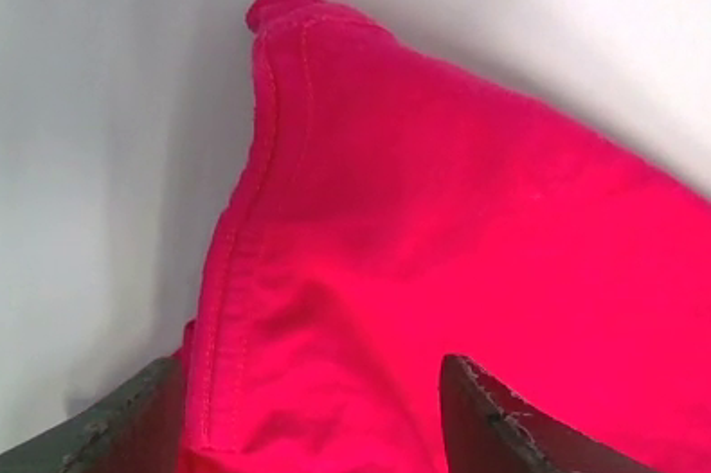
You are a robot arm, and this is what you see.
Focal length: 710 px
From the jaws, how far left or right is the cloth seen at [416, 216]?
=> right 2.6 cm
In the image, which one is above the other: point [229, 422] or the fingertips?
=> the fingertips
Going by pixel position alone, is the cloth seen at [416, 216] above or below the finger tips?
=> above
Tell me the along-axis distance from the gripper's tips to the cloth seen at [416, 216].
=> roughly 4.3 cm
